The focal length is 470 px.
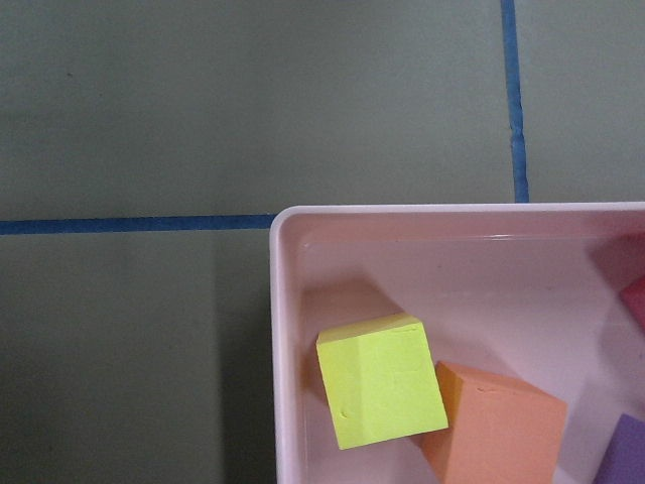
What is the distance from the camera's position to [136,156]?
0.339m

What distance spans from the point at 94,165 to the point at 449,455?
0.999 feet

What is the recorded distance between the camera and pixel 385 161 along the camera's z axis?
13.30 inches

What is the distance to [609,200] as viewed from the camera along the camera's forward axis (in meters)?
0.335

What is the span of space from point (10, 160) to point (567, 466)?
450 millimetres

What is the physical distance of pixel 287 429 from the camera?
23.1 centimetres

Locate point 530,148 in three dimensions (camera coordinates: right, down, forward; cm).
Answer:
(15.0, -6.9, 33.8)

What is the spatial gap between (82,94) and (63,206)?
0.083 metres

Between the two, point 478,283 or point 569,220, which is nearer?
point 569,220

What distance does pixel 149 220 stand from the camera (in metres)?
0.336

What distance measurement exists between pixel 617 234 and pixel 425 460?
0.206 meters

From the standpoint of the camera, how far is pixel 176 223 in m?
0.336

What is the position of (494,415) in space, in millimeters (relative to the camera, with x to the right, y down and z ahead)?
(97, 97, 265)

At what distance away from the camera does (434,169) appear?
33.7 centimetres

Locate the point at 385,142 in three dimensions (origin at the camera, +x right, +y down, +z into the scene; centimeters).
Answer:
(4.5, -7.4, 33.9)

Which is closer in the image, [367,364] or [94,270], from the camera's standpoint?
[367,364]

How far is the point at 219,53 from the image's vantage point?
1.128 feet

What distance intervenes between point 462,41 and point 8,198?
349 millimetres

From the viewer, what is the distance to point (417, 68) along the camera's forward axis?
0.342 meters

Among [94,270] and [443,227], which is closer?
[443,227]

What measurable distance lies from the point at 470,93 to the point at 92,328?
319 millimetres
